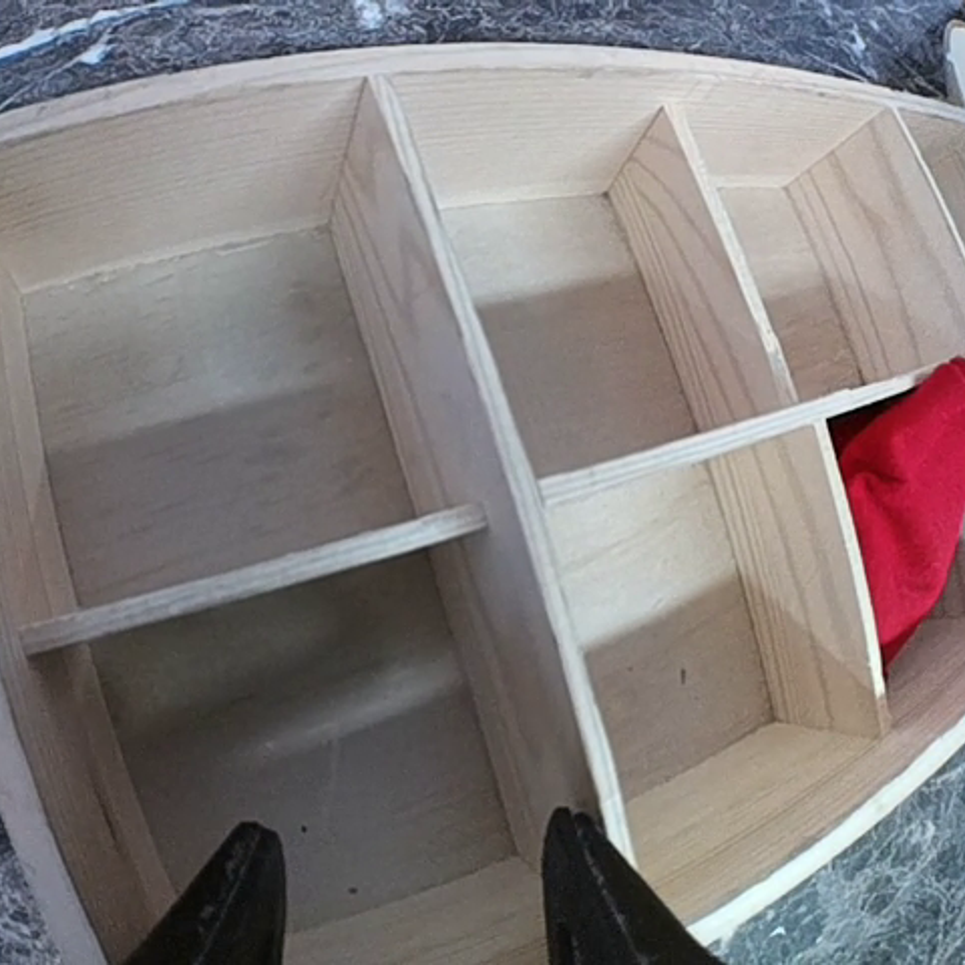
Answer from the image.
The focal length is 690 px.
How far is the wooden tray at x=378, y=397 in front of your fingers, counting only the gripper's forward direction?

77 millimetres

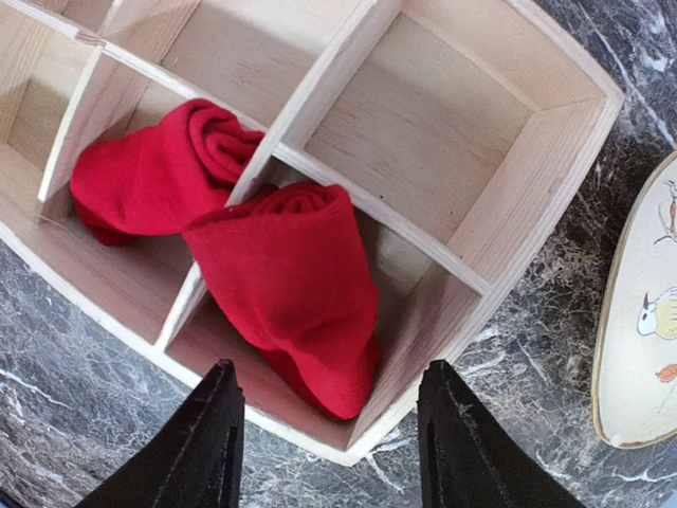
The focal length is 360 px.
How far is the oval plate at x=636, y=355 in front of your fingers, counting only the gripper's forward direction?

45 millimetres

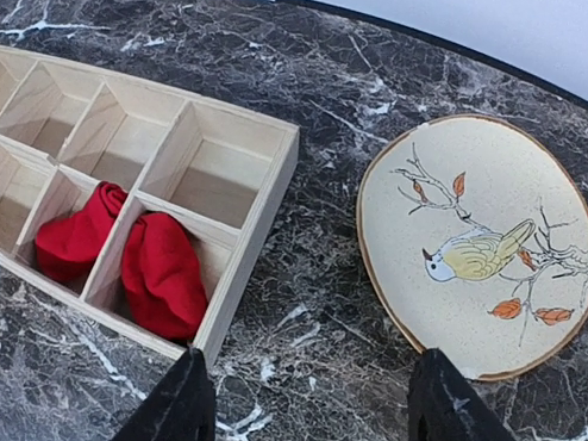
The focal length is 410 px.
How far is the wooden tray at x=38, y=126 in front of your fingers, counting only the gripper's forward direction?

242 millimetres

